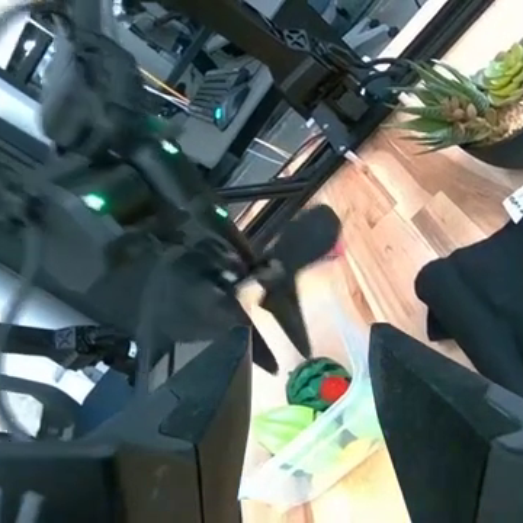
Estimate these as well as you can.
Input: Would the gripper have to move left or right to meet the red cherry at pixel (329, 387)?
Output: Right
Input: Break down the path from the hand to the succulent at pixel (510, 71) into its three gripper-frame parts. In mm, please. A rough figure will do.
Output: Right 187 mm; up 67 mm; forward 324 mm
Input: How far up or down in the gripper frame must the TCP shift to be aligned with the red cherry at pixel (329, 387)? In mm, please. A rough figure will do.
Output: Down 182 mm
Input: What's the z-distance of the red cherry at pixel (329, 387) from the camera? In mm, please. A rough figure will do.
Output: About 396 mm
